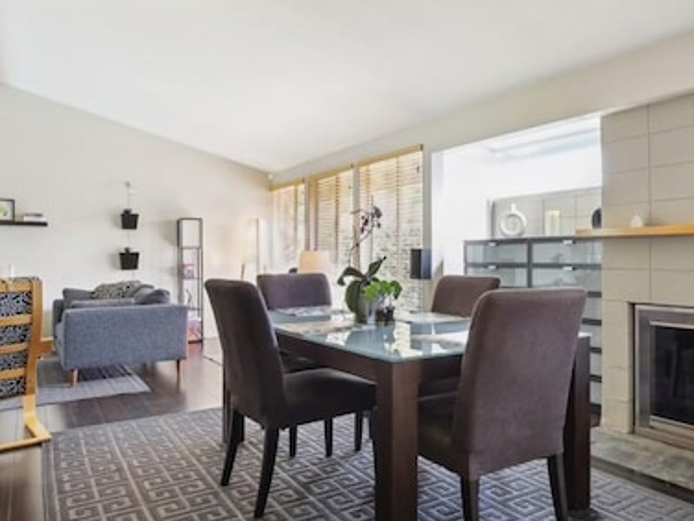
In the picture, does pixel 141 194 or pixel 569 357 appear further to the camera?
pixel 141 194

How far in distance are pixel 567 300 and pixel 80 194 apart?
7.22 m

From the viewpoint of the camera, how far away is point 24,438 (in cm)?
372

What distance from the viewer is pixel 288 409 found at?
2395 millimetres

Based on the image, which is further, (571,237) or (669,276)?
(571,237)

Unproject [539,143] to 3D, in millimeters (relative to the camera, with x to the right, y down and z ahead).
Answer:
(1722, -1042, 4821)

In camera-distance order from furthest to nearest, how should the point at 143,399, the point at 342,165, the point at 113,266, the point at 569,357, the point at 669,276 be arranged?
the point at 113,266, the point at 342,165, the point at 143,399, the point at 669,276, the point at 569,357

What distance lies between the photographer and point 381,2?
10.9 feet

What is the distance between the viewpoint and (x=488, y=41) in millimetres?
3423

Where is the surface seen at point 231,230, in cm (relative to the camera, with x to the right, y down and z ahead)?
(-158, -43, 853)

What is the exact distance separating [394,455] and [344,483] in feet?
3.10

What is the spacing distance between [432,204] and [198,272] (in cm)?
442

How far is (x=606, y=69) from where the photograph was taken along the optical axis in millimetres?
3274

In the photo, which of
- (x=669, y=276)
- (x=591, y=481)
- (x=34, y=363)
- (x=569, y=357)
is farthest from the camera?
(x=34, y=363)

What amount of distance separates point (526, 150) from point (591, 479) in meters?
3.19

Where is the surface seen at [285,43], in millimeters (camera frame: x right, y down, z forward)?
(-417, -1581, 4285)

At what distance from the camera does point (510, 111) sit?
4.06 metres

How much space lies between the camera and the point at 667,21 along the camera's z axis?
108 inches

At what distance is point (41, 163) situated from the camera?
300 inches

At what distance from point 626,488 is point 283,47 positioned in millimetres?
3707

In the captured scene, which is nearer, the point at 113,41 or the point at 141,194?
the point at 113,41

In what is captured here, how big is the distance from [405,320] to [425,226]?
2.14 metres

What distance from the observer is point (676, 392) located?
121 inches
